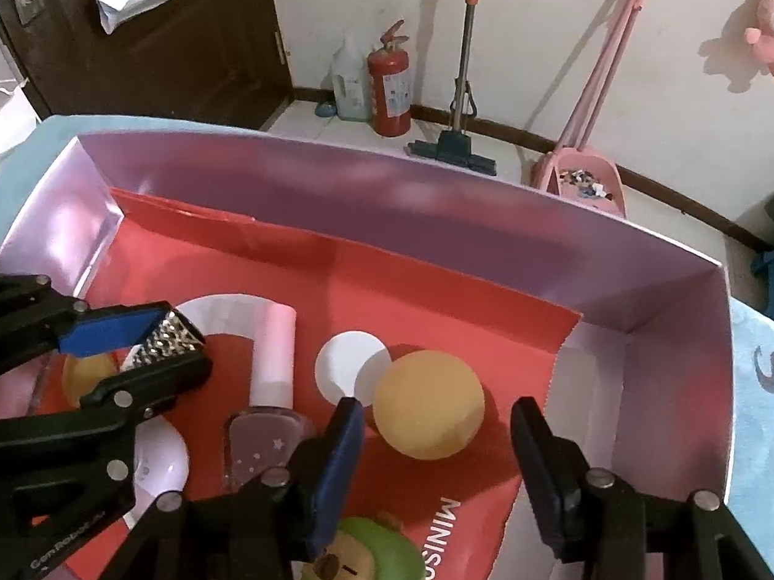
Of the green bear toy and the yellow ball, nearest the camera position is the green bear toy.
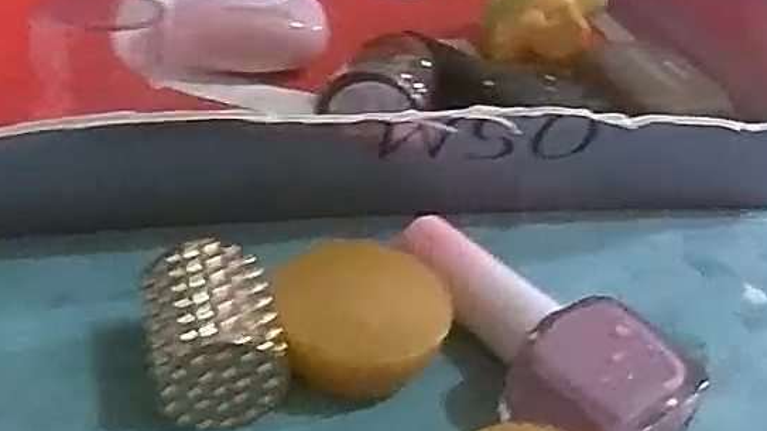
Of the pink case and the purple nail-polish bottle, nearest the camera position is the purple nail-polish bottle.
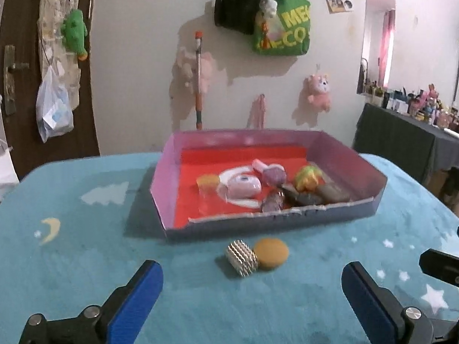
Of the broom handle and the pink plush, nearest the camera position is the broom handle.
